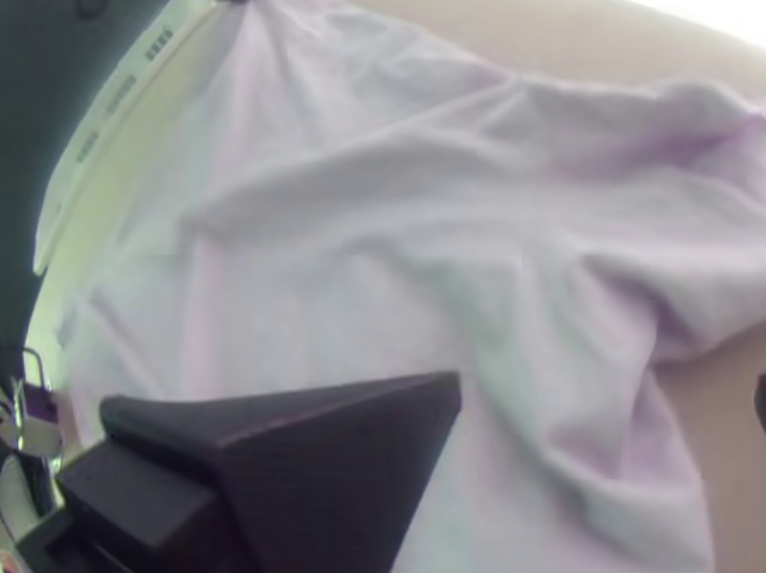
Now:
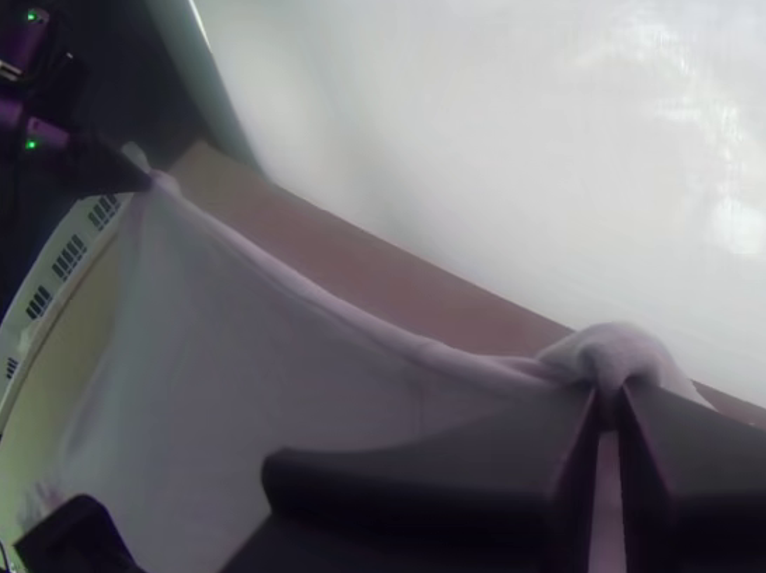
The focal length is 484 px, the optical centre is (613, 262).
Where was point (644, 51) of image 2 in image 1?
out of view
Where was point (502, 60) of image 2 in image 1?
out of view
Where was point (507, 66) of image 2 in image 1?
out of view
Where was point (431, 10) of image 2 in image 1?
out of view
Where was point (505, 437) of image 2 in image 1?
on the gripper
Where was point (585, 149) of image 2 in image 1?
out of view
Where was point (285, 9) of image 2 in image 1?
out of view
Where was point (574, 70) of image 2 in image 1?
out of view
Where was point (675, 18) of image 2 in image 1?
out of view
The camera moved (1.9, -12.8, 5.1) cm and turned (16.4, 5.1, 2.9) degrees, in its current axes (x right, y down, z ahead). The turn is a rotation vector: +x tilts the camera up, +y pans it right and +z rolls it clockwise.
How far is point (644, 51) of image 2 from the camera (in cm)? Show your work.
In image 1: out of view, so can't triangulate
Depth ≈ 37.8 cm
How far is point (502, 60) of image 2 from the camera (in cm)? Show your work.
In image 1: out of view, so can't triangulate
Depth ≈ 44.8 cm
